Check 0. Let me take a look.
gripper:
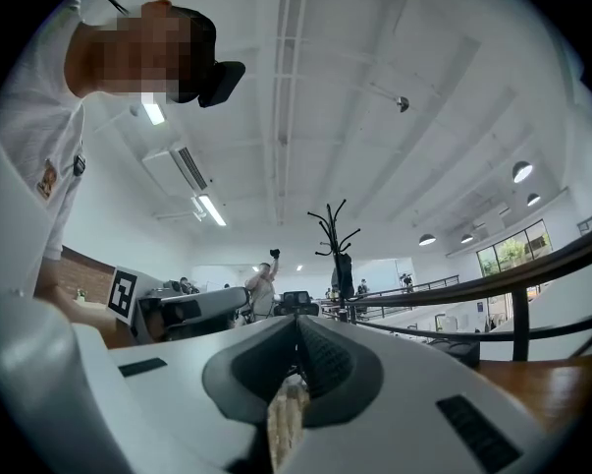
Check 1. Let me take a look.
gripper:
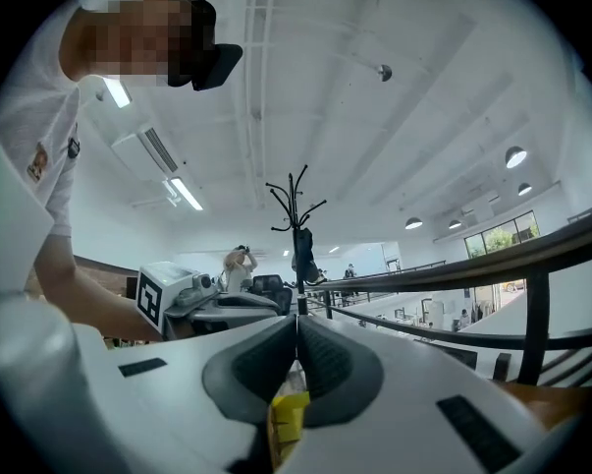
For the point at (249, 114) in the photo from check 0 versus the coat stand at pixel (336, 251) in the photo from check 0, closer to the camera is the coat stand at pixel (336, 251) in the photo from check 0.
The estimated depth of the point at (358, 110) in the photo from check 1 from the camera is 2.26 m.
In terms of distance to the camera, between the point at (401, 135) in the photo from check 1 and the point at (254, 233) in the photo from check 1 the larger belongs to the point at (254, 233) in the photo from check 1.
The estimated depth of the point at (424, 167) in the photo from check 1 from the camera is 3.41 m.
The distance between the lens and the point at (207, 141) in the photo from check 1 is 2.38 m.
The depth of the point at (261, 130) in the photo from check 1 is 2.26 m.
